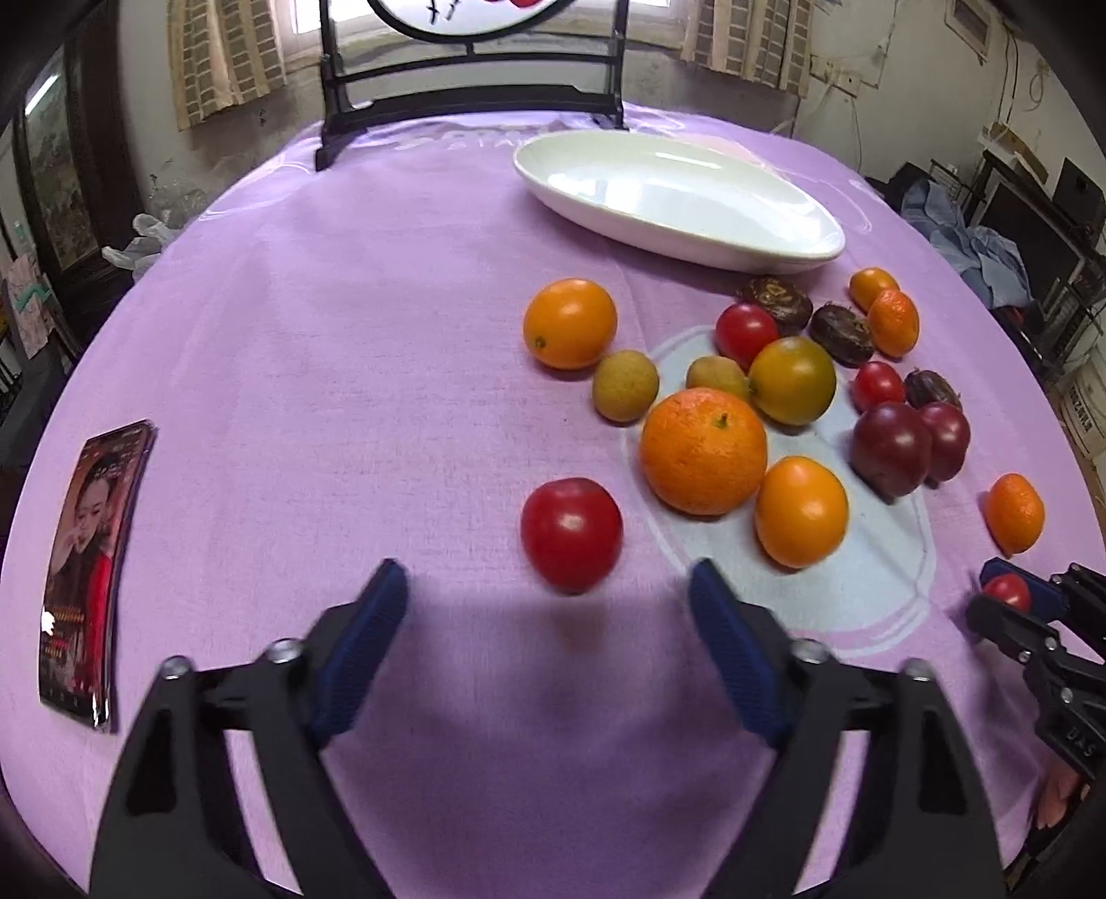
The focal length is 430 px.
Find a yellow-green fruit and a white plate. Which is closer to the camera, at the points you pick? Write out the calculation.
Yellow-green fruit: at (628, 382), depth ≈ 15.1 cm
White plate: at (685, 201), depth ≈ 27.9 cm
Comparison: 15.1 < 27.9
Closer to the camera: yellow-green fruit
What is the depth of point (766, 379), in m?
0.154
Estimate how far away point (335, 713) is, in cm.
6.1
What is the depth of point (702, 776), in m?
0.094
